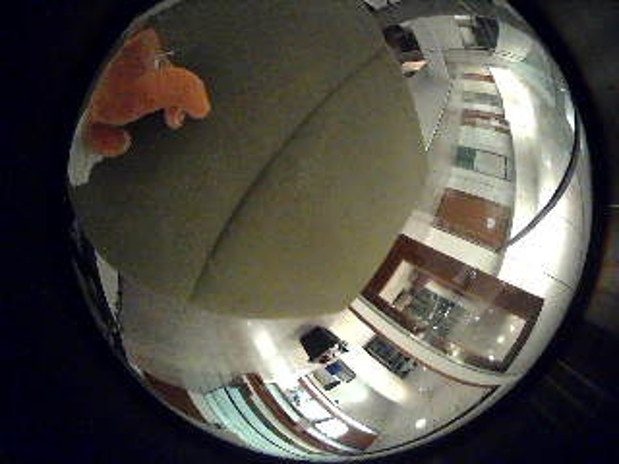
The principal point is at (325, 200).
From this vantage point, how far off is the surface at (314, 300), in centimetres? The camera is 33.5 cm from the surface at (314, 300).
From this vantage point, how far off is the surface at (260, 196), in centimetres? The camera is 18.3 cm from the surface at (260, 196).
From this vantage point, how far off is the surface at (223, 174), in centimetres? The camera is 14.9 cm from the surface at (223, 174).
